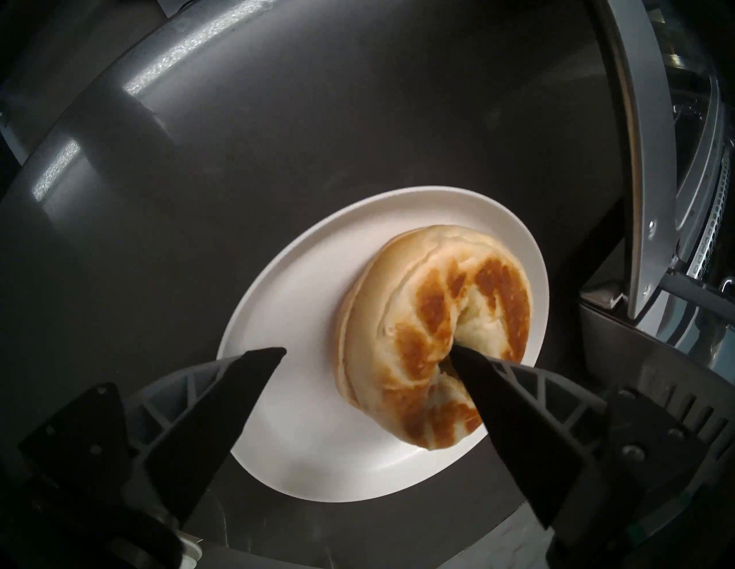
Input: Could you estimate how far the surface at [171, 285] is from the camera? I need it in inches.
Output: approx. 4.0 in
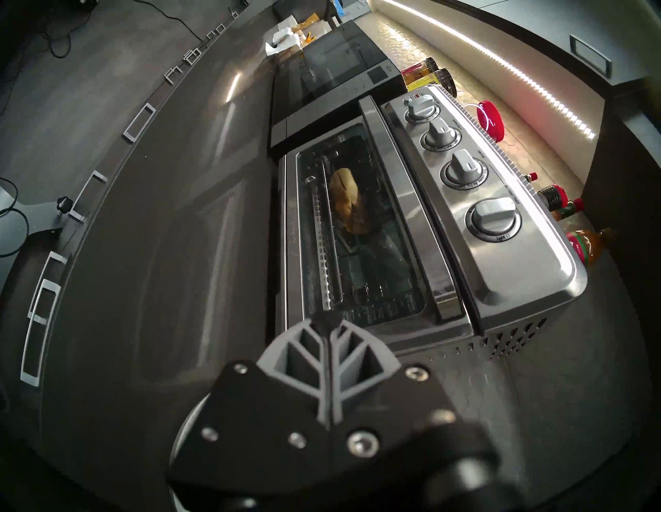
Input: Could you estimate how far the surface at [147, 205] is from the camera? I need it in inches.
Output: approx. 9.3 in
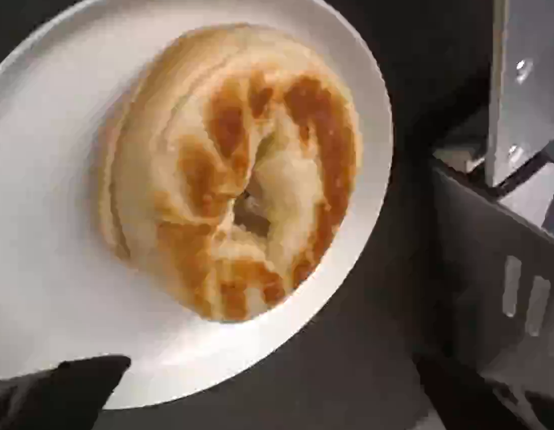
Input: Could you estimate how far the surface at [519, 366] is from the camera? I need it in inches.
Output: approx. 10.5 in
